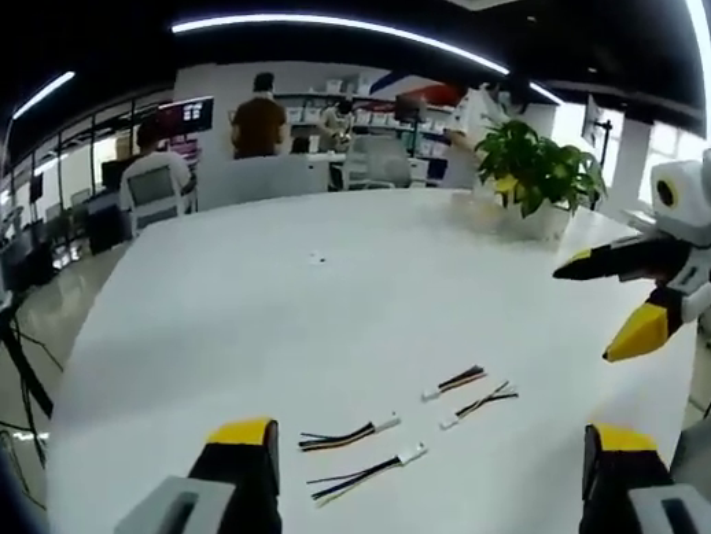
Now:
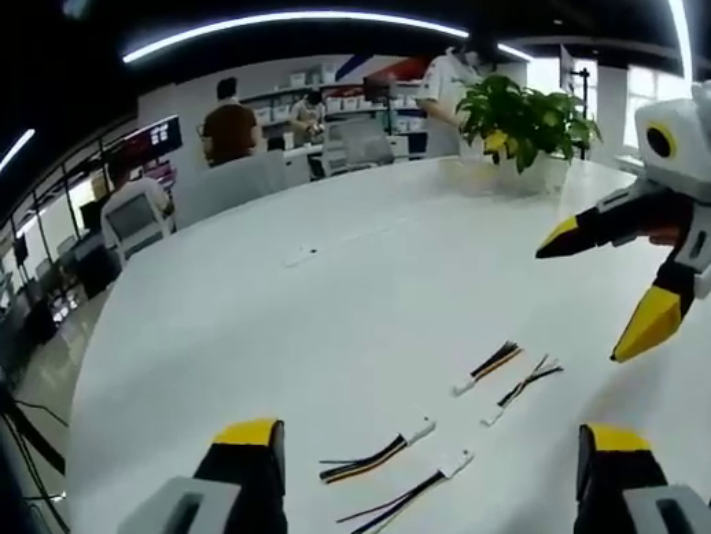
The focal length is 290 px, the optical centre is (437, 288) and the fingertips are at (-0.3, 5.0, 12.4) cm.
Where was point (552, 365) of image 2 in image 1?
[510, 391]
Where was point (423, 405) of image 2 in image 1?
[393, 404]
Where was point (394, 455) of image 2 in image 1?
[362, 438]
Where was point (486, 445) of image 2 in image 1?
[440, 443]
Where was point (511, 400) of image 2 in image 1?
[467, 412]
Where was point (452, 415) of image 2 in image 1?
[415, 415]
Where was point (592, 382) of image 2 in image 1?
[542, 409]
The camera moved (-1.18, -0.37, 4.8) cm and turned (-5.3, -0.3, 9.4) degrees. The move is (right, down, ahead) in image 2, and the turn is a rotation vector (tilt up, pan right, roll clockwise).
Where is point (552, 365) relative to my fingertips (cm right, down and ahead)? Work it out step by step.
Same point in image 1: (510, 391)
Lens distortion: too large to triangulate
Estimated depth ≈ 24.6 cm
Right of the camera ≈ 10.6 cm
Down from the camera ≈ 7.1 cm
From the fingertips = (right, down, depth) - fingertips = (10.6, 7.1, 24.6) - (-0.3, 5.0, 12.4) = (10.9, 2.1, 12.2) cm
Between the fingers? no
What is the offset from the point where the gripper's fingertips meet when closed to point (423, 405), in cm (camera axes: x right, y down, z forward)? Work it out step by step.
Same point in image 1: (393, 404)
Lens distortion: small
With the camera's turn undone = (393, 404) rotated by (5.3, 0.3, -9.4) degrees = (413, 379)
Shift in y = 379 - 405 = -26 px
Pixels from centre = 379 - 288 = 91 px
Depth = (focal length × move down - pixels from centre × move ahead) / shift = (290 × (-0.37) - 91 × 4.8) / (-26) = (-107.3 - 436.8) / (-26) = -544.1 / (-26) = 20.9 cm
Right of the camera ≈ -1.0 cm
Down from the camera ≈ 8.9 cm
From the fingertips = (right, down, depth) - fingertips = (-1.0, 8.9, 20.9) - (-0.3, 5.0, 12.4) = (-0.7, 3.9, 8.5) cm
Between the fingers? no
